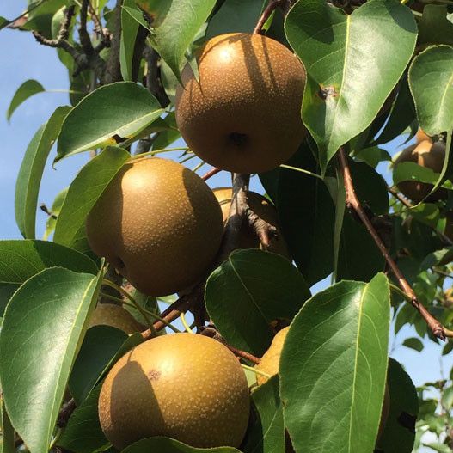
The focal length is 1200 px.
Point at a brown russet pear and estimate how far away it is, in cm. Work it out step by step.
Location: (176, 394)
Edge pixels: (99, 397), (248, 390)
Size in pixels = sqrt((248 - 99)^2 + (397 - 390)^2) = 149 px
Real size ≈ 8.1 cm
Distance = focal length * real size / size in pixels = 1200 * 8.1 / 149 = 65.2 cm
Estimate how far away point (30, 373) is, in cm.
62.6
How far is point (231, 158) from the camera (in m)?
0.774
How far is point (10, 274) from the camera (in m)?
0.734
